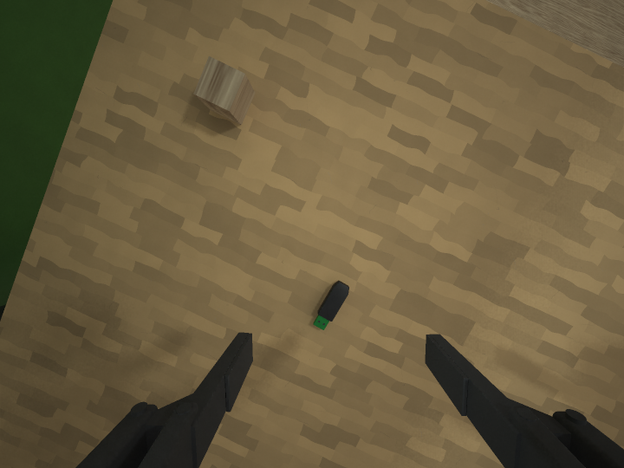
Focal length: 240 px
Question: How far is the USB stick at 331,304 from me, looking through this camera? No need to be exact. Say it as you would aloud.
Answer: Twenty-three centimetres.

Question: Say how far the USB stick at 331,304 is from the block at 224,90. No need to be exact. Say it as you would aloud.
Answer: Twenty-one centimetres.

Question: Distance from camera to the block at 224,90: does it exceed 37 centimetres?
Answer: No.

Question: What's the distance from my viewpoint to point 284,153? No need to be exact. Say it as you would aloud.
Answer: Twenty-three centimetres.

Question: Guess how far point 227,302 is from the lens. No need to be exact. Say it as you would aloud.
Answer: Twenty-four centimetres.

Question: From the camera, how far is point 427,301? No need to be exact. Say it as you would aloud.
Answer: Twenty-four centimetres.

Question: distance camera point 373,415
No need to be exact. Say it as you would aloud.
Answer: Twenty-five centimetres.

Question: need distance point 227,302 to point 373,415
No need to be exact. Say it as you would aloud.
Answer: Nineteen centimetres.

